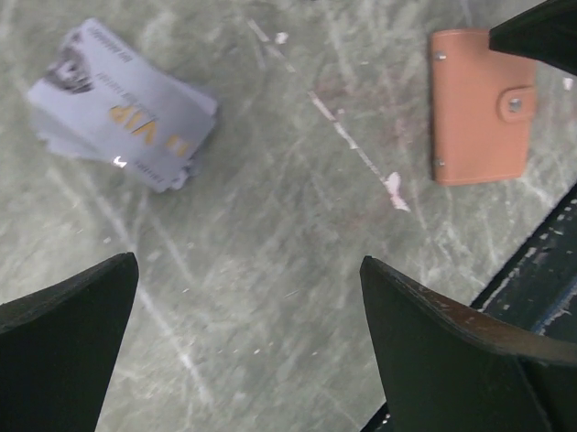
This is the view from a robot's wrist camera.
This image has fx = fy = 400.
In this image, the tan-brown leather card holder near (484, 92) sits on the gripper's right.
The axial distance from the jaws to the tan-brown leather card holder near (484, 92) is 16 centimetres.
